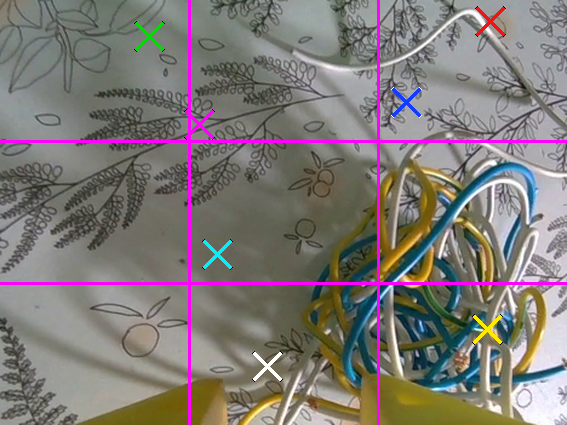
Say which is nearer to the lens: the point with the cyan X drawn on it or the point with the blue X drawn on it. point with the cyan X drawn on it
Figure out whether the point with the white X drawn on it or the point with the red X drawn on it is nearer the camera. point with the white X drawn on it
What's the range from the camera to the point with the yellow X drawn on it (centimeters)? 11.6
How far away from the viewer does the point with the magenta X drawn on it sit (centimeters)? 12.8
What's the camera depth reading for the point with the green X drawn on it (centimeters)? 12.8
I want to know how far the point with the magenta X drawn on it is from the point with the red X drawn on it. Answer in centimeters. 11.6
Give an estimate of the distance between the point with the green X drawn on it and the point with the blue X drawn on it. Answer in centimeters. 8.0
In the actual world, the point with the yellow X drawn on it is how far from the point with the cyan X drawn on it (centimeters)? 7.1
